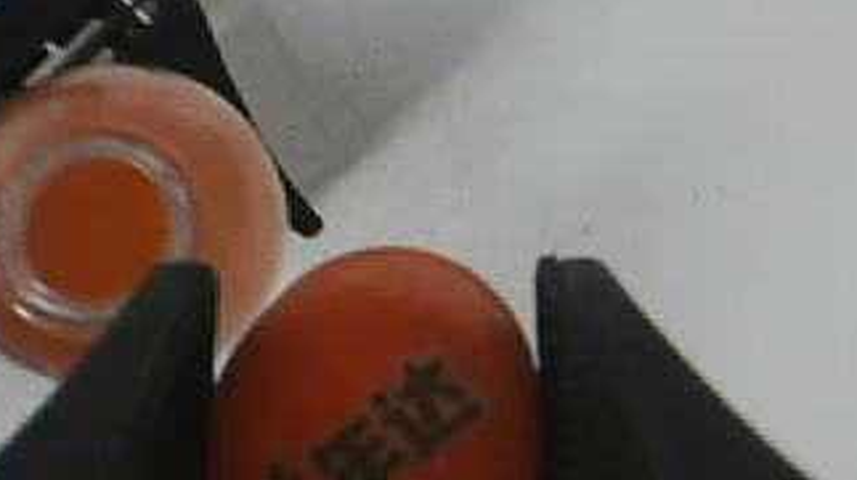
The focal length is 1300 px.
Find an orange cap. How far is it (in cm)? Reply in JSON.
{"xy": [380, 430], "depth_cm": 10.4}
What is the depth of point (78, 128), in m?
0.218
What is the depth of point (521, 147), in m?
0.424
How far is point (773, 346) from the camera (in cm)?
42.6
